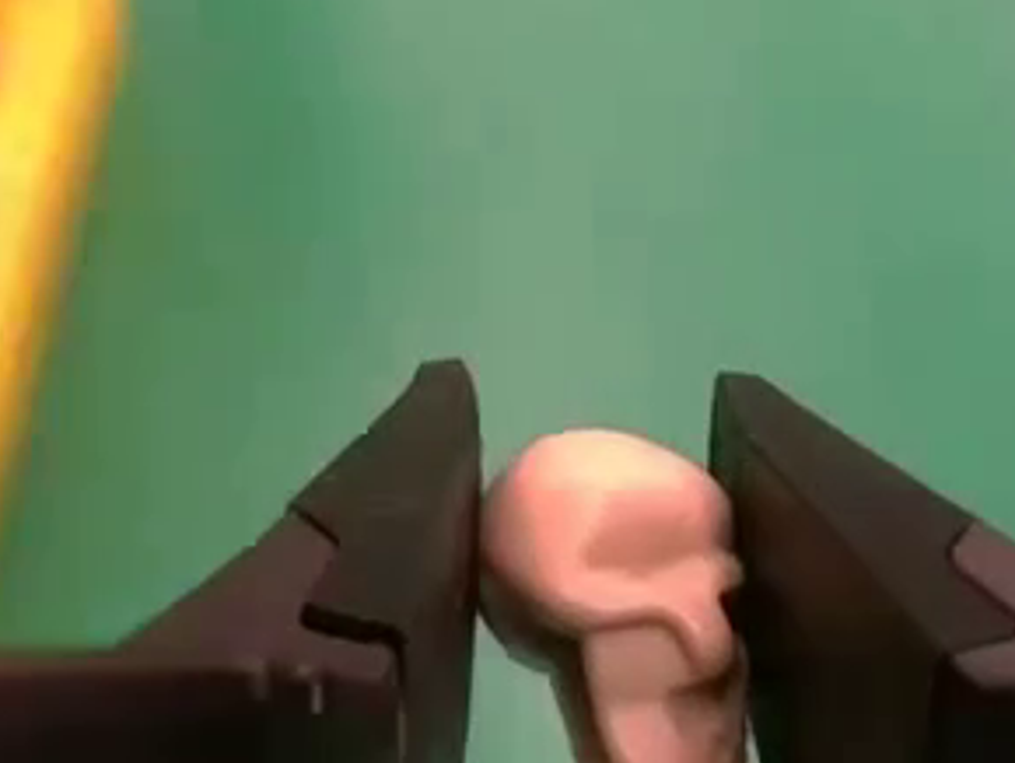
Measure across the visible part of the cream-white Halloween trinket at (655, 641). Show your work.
Physical size ≈ 1.6 cm
Edges: (529, 651), (735, 636)
Size in the image = √((735 − 529)² + (651 − 636)²) = 207 px
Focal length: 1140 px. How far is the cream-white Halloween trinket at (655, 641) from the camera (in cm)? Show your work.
Distance from the camera = focal length × physical size ÷ size in the image = 1140 × 1.6 ÷ 207 = 8.8 cm
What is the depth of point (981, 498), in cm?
21.9
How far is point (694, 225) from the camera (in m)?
0.244
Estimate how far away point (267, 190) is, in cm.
23.6
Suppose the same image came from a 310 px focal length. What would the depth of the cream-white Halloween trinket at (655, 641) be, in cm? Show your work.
Distance from the camera = focal length × physical size ÷ size in the image = 310 × 1.6 ÷ 207 = 2.4 cm
